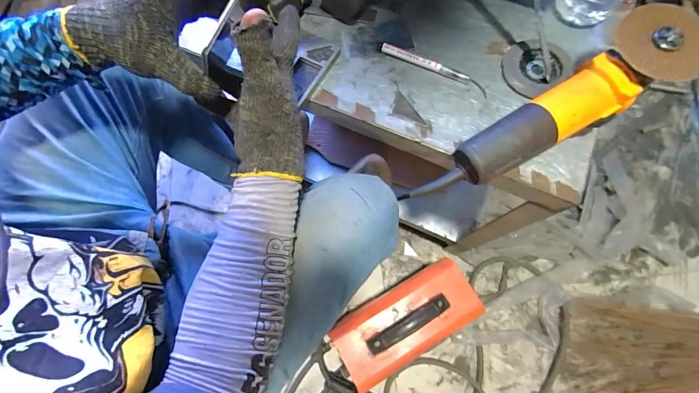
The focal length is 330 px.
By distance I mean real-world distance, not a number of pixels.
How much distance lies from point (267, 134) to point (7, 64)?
0.790 ft

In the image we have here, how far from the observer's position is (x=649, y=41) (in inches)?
14.35

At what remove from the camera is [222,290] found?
28.7cm

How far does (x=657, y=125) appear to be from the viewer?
974 millimetres

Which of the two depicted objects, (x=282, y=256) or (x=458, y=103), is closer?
(x=282, y=256)

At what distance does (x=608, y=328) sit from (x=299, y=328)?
2.816 feet

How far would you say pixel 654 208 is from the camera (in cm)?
90.4

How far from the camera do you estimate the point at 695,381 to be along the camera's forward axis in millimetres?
656

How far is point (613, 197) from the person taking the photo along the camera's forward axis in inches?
36.27

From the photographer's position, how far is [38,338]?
0.711 feet

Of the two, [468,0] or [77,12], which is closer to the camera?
[77,12]

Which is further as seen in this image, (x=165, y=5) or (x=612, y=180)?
(x=612, y=180)

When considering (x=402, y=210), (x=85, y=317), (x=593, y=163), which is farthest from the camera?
(x=593, y=163)

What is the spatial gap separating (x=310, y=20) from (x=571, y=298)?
0.89m

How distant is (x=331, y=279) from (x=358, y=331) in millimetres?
398

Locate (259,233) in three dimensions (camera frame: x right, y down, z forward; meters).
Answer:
(-0.080, 0.033, 0.295)

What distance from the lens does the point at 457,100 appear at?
17.62 inches

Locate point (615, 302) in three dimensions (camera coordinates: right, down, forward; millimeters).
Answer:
(663, 263, 830)

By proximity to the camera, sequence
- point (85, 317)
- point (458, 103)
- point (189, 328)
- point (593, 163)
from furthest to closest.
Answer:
1. point (593, 163)
2. point (458, 103)
3. point (189, 328)
4. point (85, 317)

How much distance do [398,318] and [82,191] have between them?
1.864 feet

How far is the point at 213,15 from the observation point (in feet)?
1.18

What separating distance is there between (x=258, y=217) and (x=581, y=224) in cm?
90.4

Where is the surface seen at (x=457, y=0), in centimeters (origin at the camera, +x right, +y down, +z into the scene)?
(16.0, -29.0, 49.4)
